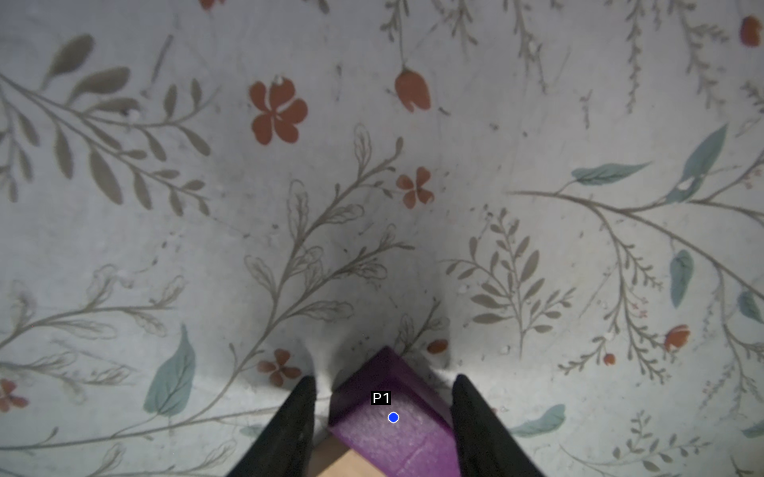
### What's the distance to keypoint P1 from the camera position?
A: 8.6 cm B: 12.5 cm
A

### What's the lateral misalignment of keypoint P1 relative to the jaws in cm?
Right 0.4 cm.

